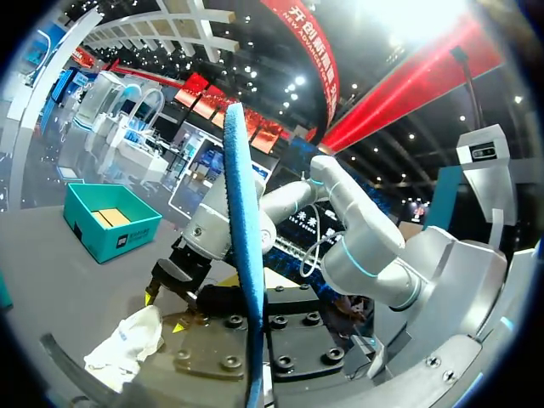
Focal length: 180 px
Which is more close to camera, pixel (140, 126) or pixel (390, 91)?
pixel (390, 91)
Which is more close to camera, pixel (410, 178) or pixel (127, 163)?
pixel (127, 163)
Which is more close to camera, pixel (304, 56) or pixel (151, 75)?
pixel (304, 56)
Distance of pixel (413, 143) from the lens (metres)?
4.03 meters
